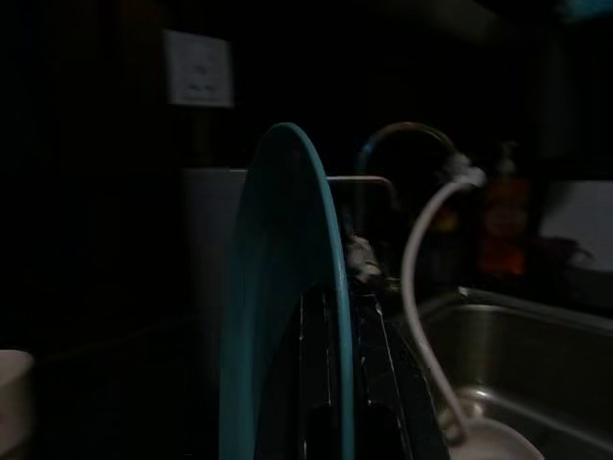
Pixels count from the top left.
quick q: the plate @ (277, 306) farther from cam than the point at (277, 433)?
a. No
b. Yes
b
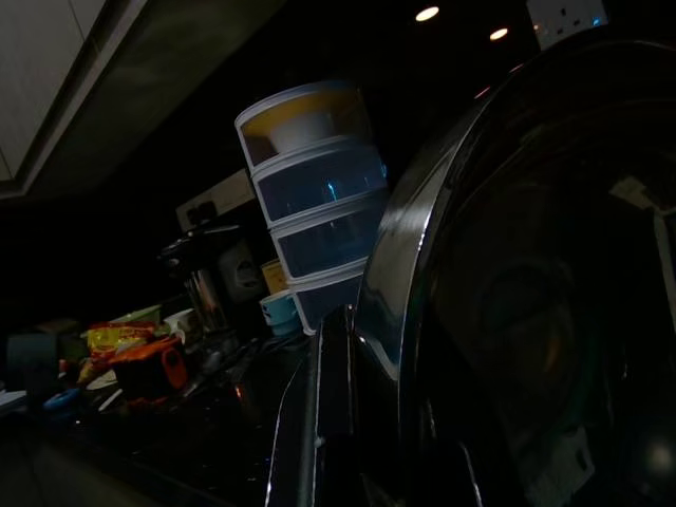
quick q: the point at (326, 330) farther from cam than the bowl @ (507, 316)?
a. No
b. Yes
a
